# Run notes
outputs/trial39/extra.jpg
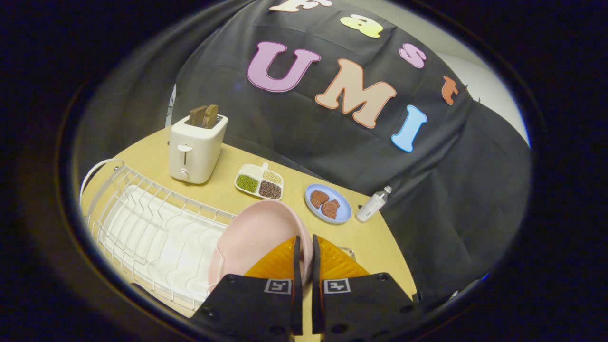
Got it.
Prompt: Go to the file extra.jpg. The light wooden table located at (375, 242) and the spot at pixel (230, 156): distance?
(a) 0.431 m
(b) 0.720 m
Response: (b)

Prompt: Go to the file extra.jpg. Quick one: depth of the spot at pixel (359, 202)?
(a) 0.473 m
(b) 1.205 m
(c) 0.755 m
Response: (c)

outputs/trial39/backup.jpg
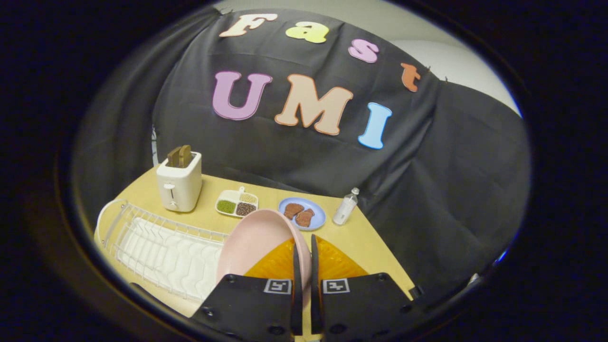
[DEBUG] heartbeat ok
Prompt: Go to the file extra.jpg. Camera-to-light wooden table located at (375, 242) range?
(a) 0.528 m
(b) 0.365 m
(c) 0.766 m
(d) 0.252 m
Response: (a)

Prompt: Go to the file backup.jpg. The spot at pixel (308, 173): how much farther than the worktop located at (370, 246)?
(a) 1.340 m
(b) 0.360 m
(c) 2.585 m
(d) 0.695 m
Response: (b)

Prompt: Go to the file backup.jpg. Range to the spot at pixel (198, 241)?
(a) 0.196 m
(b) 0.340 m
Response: (b)

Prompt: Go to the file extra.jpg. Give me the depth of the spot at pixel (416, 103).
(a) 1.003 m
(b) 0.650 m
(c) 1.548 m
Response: (b)

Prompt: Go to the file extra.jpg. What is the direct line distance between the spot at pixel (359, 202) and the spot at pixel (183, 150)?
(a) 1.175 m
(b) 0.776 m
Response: (b)

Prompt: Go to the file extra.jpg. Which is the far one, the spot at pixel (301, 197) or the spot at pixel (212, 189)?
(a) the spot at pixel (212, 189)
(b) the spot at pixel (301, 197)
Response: (b)

